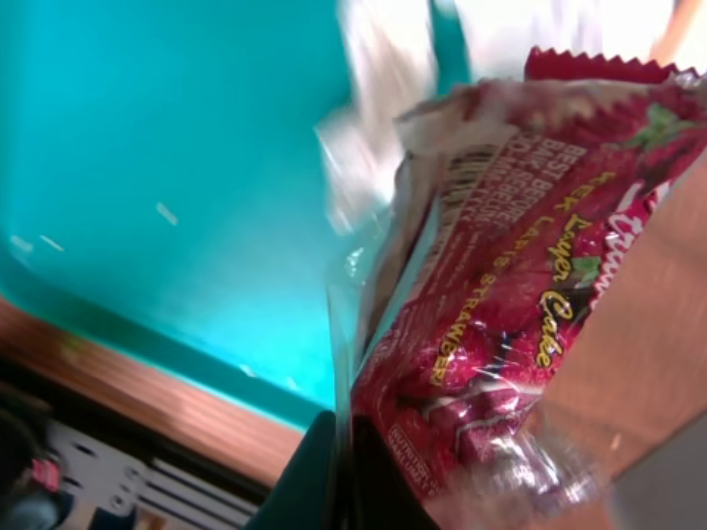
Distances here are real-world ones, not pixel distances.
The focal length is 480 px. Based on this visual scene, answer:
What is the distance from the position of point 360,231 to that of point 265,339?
0.090 m

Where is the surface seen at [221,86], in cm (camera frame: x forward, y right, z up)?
(21.3, -5.9, 8.0)

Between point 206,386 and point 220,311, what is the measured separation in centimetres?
4.9

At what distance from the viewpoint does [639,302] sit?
0.798ft

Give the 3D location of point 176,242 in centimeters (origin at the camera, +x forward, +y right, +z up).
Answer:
(25.4, -9.5, 1.2)

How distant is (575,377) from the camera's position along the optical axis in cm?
26.9

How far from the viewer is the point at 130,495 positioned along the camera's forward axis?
33.2 cm

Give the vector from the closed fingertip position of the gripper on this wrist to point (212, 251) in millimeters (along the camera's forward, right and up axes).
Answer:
(159, -73, 41)

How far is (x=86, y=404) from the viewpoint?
1.076ft

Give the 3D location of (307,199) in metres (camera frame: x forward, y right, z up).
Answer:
(0.234, -0.023, 0.032)

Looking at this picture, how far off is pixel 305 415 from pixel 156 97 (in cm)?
19.6

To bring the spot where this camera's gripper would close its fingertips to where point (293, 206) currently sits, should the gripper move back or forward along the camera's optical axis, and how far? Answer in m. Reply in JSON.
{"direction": "forward", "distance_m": 0.141}

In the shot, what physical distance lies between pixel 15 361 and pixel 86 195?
6.09 inches

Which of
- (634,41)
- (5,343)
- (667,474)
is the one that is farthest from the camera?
(5,343)

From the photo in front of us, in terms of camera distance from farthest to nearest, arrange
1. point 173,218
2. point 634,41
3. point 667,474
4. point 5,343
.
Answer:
point 5,343
point 667,474
point 173,218
point 634,41

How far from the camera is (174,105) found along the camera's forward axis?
21.9cm

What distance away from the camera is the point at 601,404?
0.904 ft

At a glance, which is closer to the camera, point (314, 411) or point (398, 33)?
point (398, 33)

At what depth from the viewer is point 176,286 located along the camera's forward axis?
268 millimetres

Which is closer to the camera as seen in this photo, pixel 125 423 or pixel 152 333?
pixel 152 333

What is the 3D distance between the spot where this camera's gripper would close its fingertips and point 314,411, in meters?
0.211

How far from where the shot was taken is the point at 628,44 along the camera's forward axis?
180 mm

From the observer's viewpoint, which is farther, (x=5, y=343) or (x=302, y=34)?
(x=5, y=343)

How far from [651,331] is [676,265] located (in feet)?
0.128

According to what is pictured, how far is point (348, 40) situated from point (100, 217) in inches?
6.28

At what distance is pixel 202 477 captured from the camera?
1.079 feet

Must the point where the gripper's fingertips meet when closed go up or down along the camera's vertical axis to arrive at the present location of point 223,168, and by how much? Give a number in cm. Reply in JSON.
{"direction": "up", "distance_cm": 8.1}
